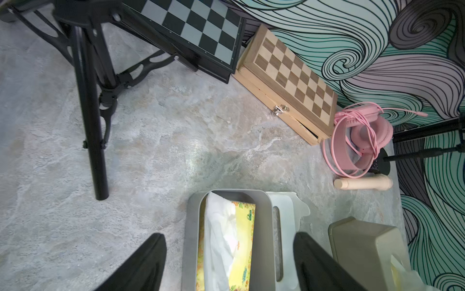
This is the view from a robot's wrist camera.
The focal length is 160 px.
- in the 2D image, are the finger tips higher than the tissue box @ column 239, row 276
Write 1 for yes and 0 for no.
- 1.
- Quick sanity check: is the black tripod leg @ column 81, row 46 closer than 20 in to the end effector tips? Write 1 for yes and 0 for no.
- 1
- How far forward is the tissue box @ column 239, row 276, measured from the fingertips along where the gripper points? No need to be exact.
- About 3 in.
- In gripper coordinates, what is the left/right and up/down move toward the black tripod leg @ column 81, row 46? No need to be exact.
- Shift 5 in left and 4 in up.
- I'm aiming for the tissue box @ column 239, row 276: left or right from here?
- From what I can see, right.
